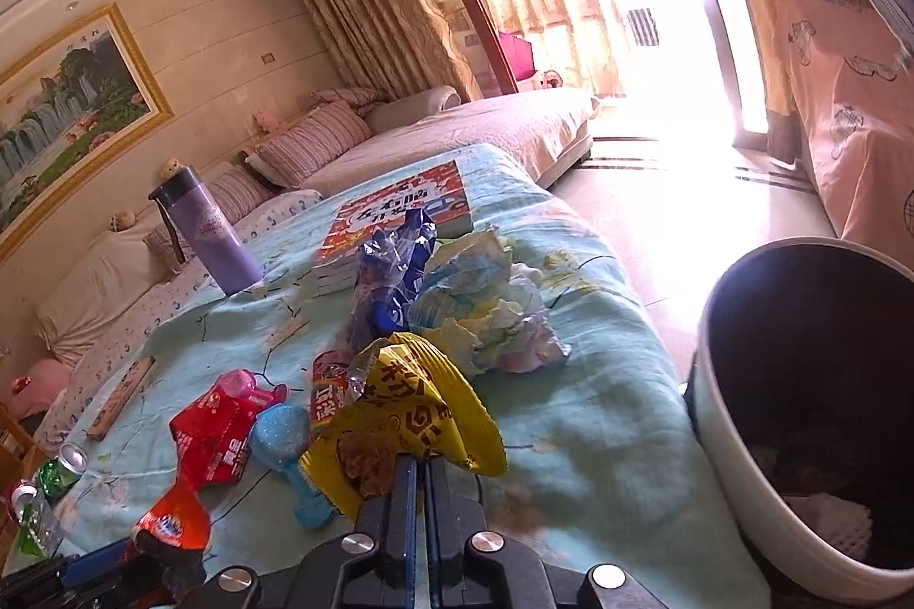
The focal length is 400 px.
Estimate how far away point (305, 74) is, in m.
2.219
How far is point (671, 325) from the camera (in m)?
0.796
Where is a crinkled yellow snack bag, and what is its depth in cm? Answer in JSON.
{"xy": [418, 407], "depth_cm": 12.6}
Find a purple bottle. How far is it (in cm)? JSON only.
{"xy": [186, 201], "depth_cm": 41.2}
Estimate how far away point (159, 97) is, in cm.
163.1
